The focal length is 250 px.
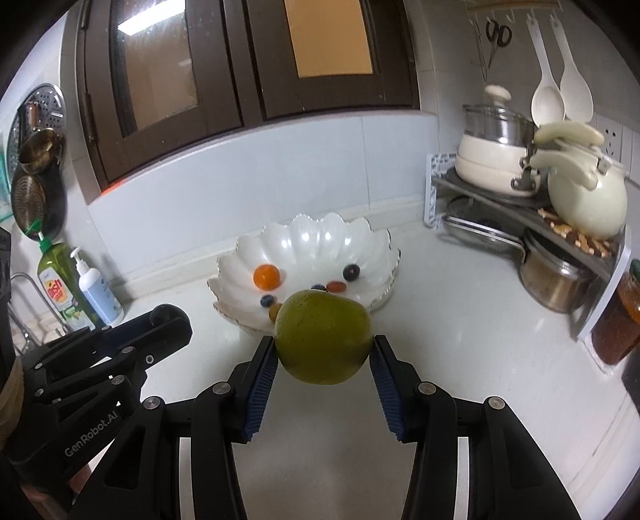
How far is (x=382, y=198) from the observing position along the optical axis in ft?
1.662

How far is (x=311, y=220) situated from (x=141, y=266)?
39.1cm

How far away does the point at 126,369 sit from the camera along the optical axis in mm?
83

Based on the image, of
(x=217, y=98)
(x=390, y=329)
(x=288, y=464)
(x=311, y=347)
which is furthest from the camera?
(x=217, y=98)

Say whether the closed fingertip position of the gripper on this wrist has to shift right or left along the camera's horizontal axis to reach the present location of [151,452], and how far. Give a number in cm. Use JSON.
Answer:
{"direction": "left", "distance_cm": 4.9}

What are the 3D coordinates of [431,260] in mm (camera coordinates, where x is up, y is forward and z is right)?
(28, 424, 197)

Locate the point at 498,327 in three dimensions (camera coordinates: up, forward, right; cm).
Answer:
(-7.5, 28.1, 24.7)

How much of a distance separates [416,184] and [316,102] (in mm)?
285

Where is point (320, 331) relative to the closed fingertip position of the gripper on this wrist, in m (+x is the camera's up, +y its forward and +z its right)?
(0.013, -0.029, -0.002)

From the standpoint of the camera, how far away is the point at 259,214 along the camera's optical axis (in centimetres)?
46.0

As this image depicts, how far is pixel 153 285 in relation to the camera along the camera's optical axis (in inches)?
18.10

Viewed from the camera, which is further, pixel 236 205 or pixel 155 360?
pixel 236 205

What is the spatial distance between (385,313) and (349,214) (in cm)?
24.5

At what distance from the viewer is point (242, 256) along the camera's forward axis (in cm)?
42.4

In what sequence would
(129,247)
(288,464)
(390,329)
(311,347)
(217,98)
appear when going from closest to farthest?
(311,347)
(288,464)
(390,329)
(217,98)
(129,247)

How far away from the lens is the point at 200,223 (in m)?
0.434

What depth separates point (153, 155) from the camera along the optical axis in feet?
1.243

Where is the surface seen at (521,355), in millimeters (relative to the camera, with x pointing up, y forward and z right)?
(-107, 237, 262)

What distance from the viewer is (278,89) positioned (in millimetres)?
379

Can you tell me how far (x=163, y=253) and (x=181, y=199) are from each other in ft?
0.416

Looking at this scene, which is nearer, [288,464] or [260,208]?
[288,464]

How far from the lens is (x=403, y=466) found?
0.582 feet

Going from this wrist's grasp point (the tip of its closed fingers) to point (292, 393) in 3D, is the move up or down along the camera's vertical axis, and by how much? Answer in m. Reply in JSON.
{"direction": "down", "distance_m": 0.101}

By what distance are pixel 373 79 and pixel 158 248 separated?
0.586m

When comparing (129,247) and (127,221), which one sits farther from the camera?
(129,247)

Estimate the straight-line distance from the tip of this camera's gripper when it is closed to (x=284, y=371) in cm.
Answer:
18.8

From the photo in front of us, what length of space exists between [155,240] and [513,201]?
0.659 metres
